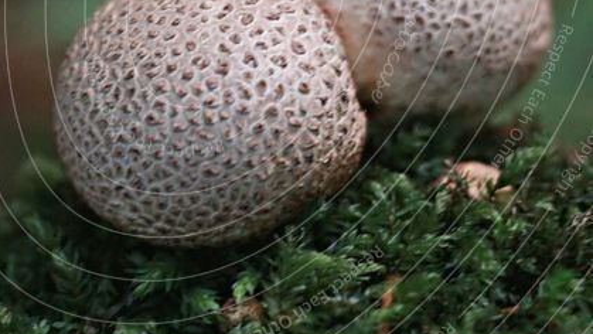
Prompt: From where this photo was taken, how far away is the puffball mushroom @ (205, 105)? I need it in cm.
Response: Roughly 22.1 cm

